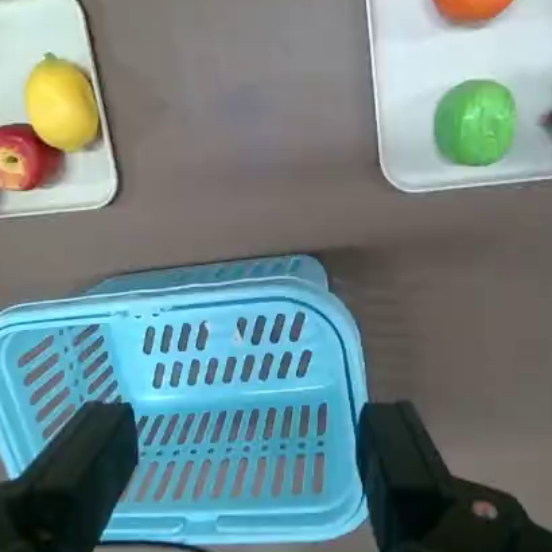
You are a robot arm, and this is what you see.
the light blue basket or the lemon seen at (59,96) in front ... the lemon
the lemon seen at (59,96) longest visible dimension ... 0.089 meters
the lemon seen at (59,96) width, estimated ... 0.062 meters
